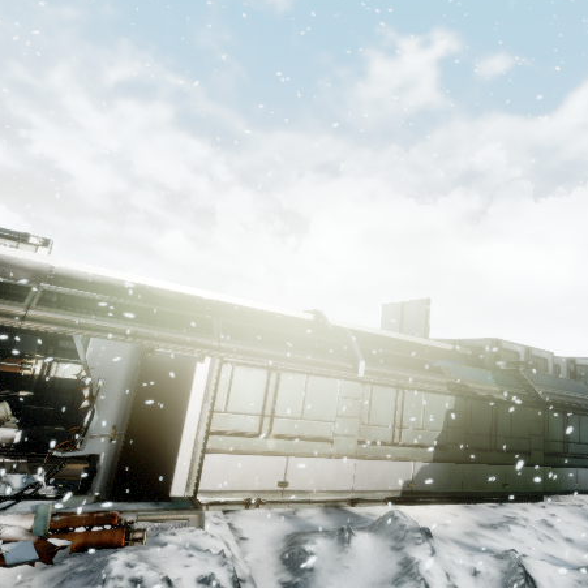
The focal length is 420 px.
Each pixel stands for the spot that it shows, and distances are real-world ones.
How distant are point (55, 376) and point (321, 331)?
9.33 metres

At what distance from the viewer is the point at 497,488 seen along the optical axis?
39.0ft

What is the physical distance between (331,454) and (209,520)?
3014 mm

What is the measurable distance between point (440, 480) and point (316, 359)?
473 centimetres

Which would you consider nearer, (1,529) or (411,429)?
(1,529)

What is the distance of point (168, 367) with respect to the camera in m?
8.58

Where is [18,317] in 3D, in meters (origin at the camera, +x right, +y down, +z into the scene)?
(-4.85, 0.43, 7.88)

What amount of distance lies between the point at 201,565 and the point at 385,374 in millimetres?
6691

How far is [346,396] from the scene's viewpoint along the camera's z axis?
10.1 m

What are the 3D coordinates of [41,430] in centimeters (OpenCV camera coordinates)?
(-736, 404, 1309)

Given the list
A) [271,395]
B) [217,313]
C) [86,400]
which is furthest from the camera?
[217,313]

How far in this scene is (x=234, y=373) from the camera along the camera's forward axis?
353 inches

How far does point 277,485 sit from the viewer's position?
911cm

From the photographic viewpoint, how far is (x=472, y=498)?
11.4 m

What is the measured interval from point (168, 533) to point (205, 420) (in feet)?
7.29

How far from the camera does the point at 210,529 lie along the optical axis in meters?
7.72

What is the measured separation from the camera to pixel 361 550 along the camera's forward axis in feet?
23.5

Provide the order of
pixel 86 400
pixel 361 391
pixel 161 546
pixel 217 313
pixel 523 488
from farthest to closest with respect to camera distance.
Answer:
1. pixel 523 488
2. pixel 217 313
3. pixel 361 391
4. pixel 86 400
5. pixel 161 546

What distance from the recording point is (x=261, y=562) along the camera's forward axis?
711 centimetres

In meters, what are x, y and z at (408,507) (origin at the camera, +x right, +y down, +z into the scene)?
(2.88, 5.31, 10.36)

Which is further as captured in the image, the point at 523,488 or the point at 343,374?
the point at 523,488

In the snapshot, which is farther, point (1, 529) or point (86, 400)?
point (86, 400)

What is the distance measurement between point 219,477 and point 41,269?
20.4 ft
